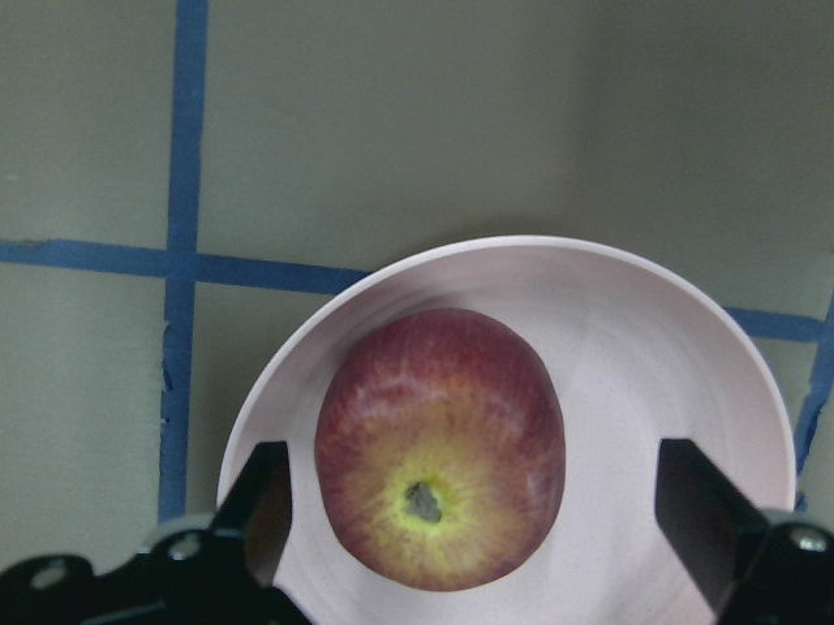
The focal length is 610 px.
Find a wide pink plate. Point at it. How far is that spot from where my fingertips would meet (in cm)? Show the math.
Where the fingertips would meet: pixel (471, 457), depth: about 15.9 cm
Wide pink plate: pixel (647, 361), depth: about 21.4 cm
Ahead = object depth - fingertip depth = 21.4 - 15.9 = 5.5 cm
Right of the fingertips: about 6.6 cm
Down from the fingertips: about -2.1 cm
Straight-line distance = sqrt(ahead^2 + right^2 + down^2) = sqrt(5.5^2 + 6.6^2 + (-2.1)^2) = 8.8 cm
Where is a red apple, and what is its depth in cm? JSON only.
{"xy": [441, 432], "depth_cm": 15.1}
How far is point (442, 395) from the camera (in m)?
0.152
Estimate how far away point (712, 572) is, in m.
0.115
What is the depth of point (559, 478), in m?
0.160
